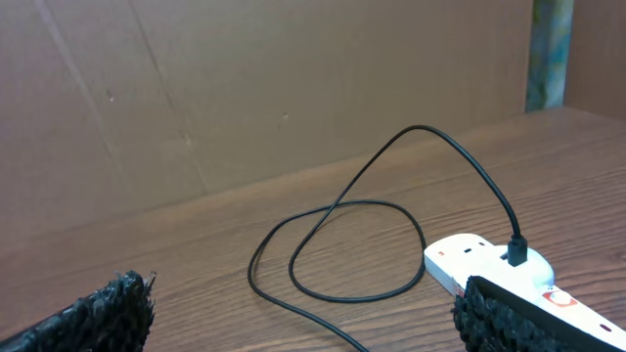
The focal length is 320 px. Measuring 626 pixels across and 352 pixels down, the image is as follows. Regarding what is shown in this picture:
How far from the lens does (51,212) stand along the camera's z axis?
631 mm

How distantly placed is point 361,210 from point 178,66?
396 mm

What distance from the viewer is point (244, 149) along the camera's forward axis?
615mm

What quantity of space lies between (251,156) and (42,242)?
450 millimetres

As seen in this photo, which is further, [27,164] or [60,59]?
[27,164]

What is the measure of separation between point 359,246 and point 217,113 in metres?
0.362

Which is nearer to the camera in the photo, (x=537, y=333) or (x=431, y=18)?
(x=537, y=333)

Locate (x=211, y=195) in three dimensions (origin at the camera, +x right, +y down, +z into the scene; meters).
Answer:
(-0.198, 0.041, 0.637)

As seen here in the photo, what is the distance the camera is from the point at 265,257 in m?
0.417

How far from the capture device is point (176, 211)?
24.01 inches

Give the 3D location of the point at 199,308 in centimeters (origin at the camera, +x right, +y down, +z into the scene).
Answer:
(-12.8, 15.4, 36.2)

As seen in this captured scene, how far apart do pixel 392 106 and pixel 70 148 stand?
24.07 inches

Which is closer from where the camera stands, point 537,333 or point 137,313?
point 537,333

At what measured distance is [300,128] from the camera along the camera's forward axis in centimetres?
61.0

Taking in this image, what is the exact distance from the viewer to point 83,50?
527mm

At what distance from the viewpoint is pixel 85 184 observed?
615mm

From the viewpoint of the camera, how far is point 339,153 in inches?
25.07

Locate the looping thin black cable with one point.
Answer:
[454,142]

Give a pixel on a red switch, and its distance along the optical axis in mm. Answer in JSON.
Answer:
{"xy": [560, 295], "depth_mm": 245}
